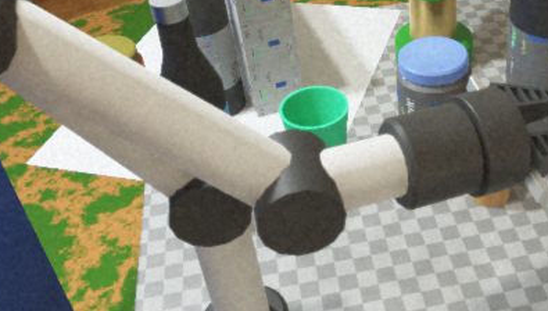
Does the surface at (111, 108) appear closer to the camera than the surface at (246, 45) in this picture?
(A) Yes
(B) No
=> A
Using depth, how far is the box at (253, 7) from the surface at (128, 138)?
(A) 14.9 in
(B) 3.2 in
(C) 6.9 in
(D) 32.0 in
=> A
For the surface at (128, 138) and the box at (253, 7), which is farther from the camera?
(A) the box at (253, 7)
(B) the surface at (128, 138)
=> A
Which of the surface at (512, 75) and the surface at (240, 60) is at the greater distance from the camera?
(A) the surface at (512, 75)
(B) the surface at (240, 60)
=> B
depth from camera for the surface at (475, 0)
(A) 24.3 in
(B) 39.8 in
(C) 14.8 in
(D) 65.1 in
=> B
